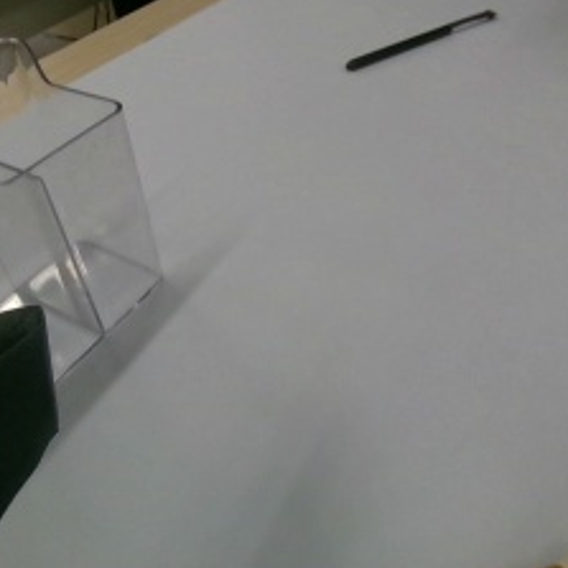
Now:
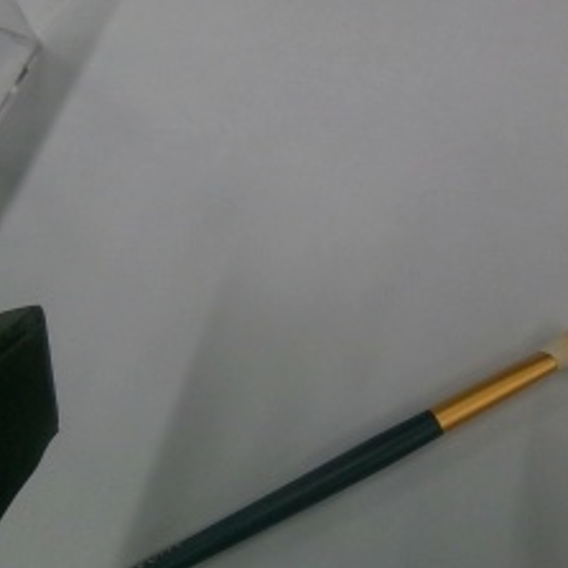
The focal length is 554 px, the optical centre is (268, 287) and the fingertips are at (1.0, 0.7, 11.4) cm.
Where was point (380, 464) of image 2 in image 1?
out of view
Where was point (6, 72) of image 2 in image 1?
[133, 293]
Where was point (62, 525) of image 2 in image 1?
out of view
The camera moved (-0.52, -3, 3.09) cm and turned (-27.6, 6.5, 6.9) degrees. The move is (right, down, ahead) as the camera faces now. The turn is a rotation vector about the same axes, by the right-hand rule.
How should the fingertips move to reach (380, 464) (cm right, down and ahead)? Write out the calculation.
In image 1: out of view, so can't triangulate
Estimated depth ~ 14.4 cm
Right of the camera = (x - centre x) * depth / focal length = (380 - 268) * 14.4 / 554 = 2.9 cm
Down from the camera = (y - centre y) * depth / focal length = (464 - 287) * 14.4 / 554 = 4.6 cm
Offset = (right, down, depth) - fingertips = (2.9, 4.6, 14.4) - (1.0, 0.7, 11.4) = (1.9, 3.9, 3.0) cm
Between the fingers? no
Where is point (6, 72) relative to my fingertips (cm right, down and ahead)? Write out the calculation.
In image 1: (133, 293)
Lens distortion: small
With the camera's turn undone = (133, 293) rotated by (27.6, -6.5, -6.9) degrees = (27, 24)
Shift in y = 24 - 72 = -48 px
Pixels from centre = 24 - 287 = -263 px
Depth = (focal length * move down - pixels from centre * move ahead) / shift = (554 * (-3) - (-263) * 3.09) / (-48) = (-1662 - (-812.67)) / (-48) = -849.33 / (-48) = 17.7 cm
Right of the camera = (x - centre x) * depth / focal length = (6 - 268) * 17.7 / 554 = -8.4 cm
Down from the camera = (y - centre y) * depth / focal length = (72 - 287) * 17.7 / 554 = -6.9 cm
Offset = (right, down, depth) - fingertips = (-8.4, -6.9, 17.7) - (1.0, 0.7, 11.4) = (-9.4, -7.6, 6.3) cm
Between the fingers? no
